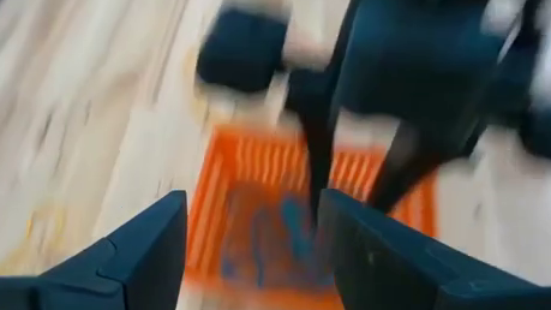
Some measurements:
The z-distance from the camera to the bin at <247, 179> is 13 inches.
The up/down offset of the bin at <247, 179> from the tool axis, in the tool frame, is 3 inches down.
